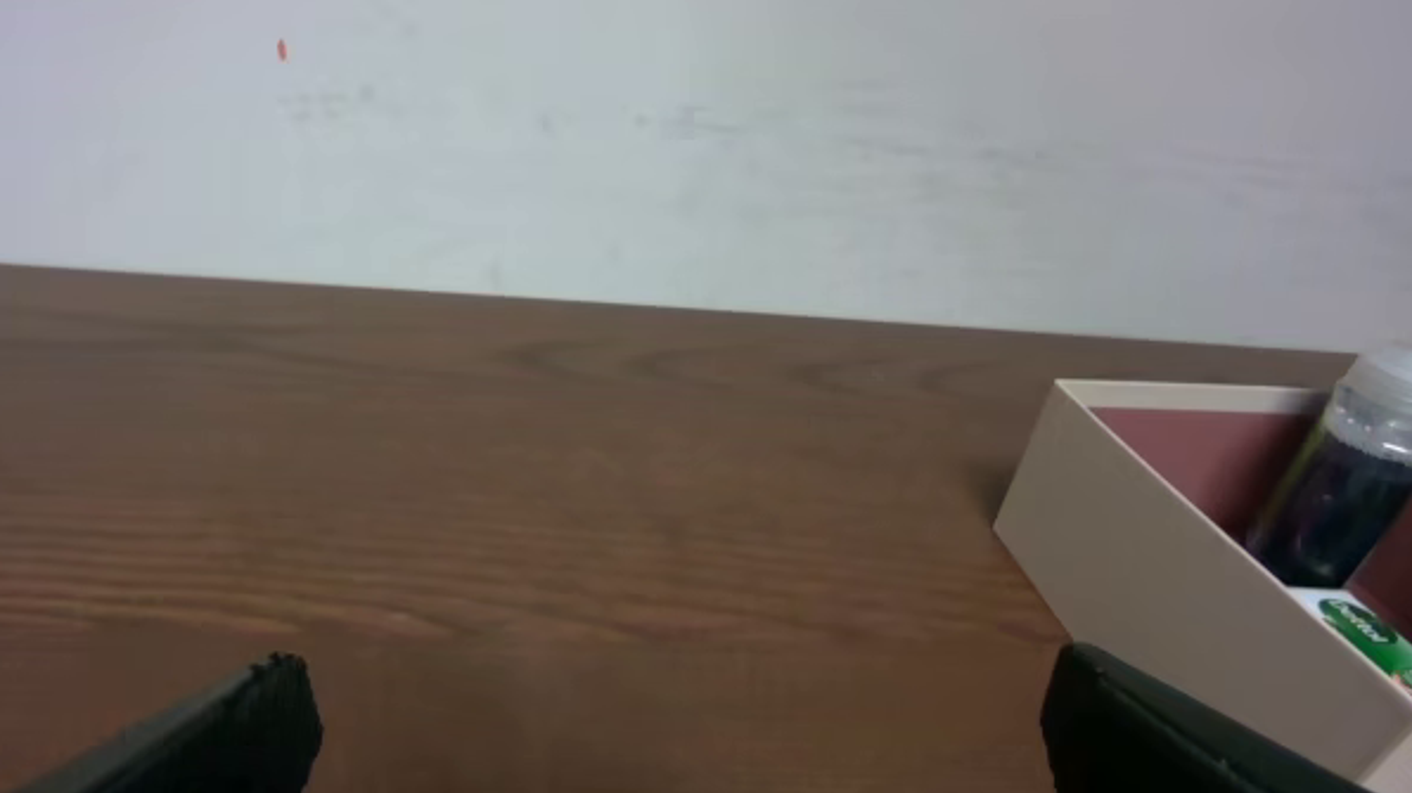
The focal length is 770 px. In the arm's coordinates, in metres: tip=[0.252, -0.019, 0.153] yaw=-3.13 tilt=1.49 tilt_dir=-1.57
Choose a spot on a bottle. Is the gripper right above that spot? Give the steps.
Bottle: pixel (1344, 493)
Where the gripper would land: below the picture
Offset right in the picture ≈ 0.327 m
Offset up in the picture ≈ 0.219 m
Picture right, in the arm's axes = (cos(yaw), sin(yaw)) = (cos(-3.13), sin(-3.13)) = (-1.000, -0.012)
Picture up, in the arm's axes = (-sin(yaw), cos(yaw)) = (0.012, -1.000)
Move = offset right × picture right + offset up × picture up = 0.327 × (-1.000, -0.012) + 0.219 × (0.012, -1.000) = (-0.324, -0.223) m
Target = tip + move = (0.252, -0.019) + (-0.324, -0.223) = (-0.072, -0.242) m
Distance to move = √((-0.324)² + (-0.223)²) = 0.393 m
Lined up (within 0.02 m)? 0.393 ≥ 0.02, so no
